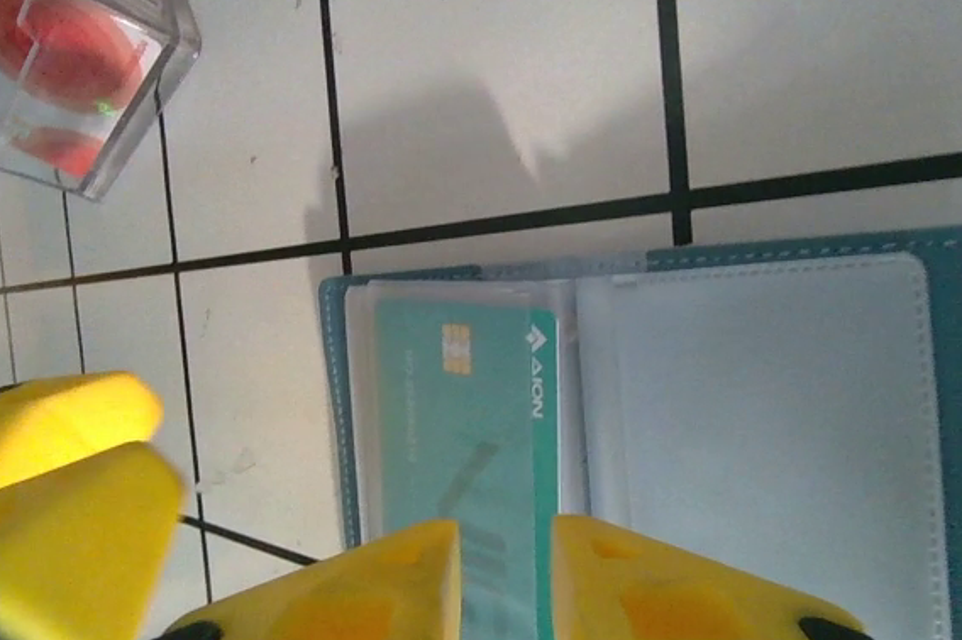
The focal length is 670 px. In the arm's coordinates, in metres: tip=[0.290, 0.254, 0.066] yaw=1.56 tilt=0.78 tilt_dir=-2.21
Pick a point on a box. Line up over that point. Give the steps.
Box: pixel (58, 46)
Spot straight below the gripper: (655, 473)
Offset right in the picture ≈ -0.197 m
Offset up in the picture ≈ 0.122 m
Picture right, in the arm's axes = (cos(yaw), sin(yaw)) = (cos(1.56), sin(1.56)) = (0.011, 1.000)
Picture up, in the arm's axes = (-sin(yaw), cos(yaw)) = (-1.000, 0.011)
Move = offset right × picture right + offset up × picture up = -0.197 × (0.011, 1.000) + 0.122 × (-1.000, 0.011) = (-0.124, -0.196) m
Goal = tip + move = (0.290, 0.254) + (-0.124, -0.196) = (0.166, 0.058) m
Length of the move = √((-0.124)² + (-0.196)²) = 0.232 m
Lined up already (within 0.02 m)? 0.232 ≥ 0.02, so no
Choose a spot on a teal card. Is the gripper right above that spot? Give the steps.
Teal card: pixel (458, 419)
Spot straight below the gripper: (655, 473)
Offset right in the picture ≈ -0.045 m
Offset up in the picture ≈ 0.008 m
Picture right, in the arm's axes = (cos(yaw), sin(yaw)) = (cos(1.56), sin(1.56)) = (0.011, 1.000)
Picture up, in the arm's axes = (-sin(yaw), cos(yaw)) = (-1.000, 0.011)
Move = offset right × picture right + offset up × picture up = -0.045 × (0.011, 1.000) + 0.008 × (-1.000, 0.011) = (-0.008, -0.045) m
Goal = tip + move = (0.290, 0.254) + (-0.008, -0.045) = (0.282, 0.209) m
Length of the move = √((-0.008)² + (-0.045)²) = 0.046 m
Lined up (within 0.02 m)? 0.046 ≥ 0.02, so no
